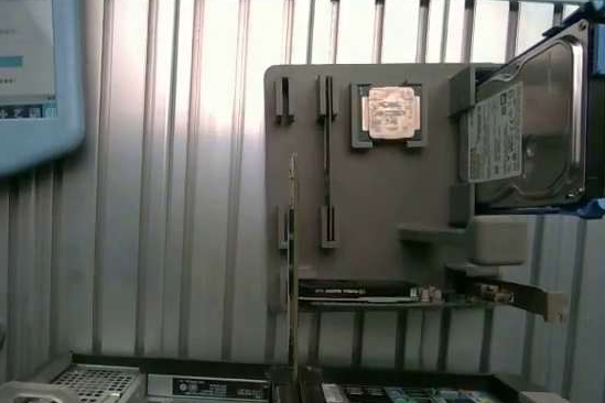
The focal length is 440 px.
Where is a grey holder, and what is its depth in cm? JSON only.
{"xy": [11, 391], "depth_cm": 25.8}
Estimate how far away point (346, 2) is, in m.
0.381
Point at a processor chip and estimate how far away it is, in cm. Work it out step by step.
Location: (392, 105)
Opposite edges: (367, 113), (420, 113)
Size in pixels = 420 - 367 = 53 px
Physical size ≈ 4.5 cm
Depth = focal length × physical size / size in pixels = 440 × 4.5 / 53 = 37.4 cm
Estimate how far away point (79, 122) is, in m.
0.352
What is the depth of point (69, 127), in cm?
34.9
